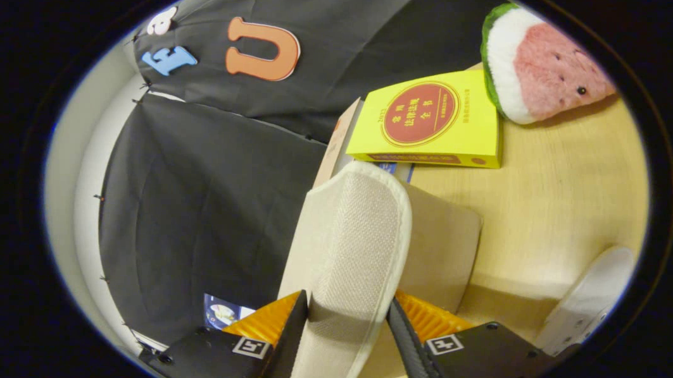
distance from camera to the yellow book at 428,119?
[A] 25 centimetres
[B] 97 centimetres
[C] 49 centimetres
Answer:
[A]
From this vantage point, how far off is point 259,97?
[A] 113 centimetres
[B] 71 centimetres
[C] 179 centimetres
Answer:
[B]
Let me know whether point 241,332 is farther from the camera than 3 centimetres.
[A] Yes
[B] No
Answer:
[A]
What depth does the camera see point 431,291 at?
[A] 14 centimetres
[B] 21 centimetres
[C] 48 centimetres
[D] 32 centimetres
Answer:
[A]
